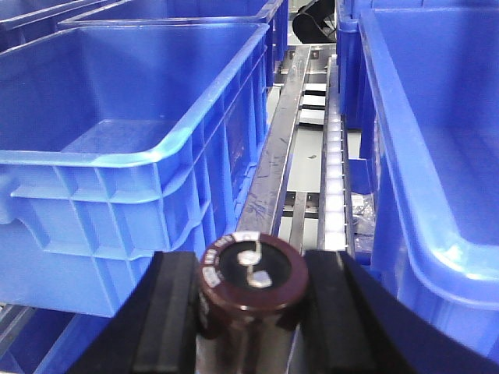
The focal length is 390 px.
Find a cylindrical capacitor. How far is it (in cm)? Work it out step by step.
Location: (253, 276)
Endpoints: (200, 302), (301, 304)
Size in pixels = √((301 - 200)² + (304 - 302)²) = 101 px
Real size ≈ 2.3 cm
Depth = focal length × real size / size in pixels = 390 × 2.3 / 101 = 8.9 cm
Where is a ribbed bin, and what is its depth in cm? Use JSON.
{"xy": [134, 134], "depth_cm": 62.3}
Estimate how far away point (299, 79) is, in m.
0.77
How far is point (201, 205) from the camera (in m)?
0.30
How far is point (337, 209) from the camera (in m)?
0.46
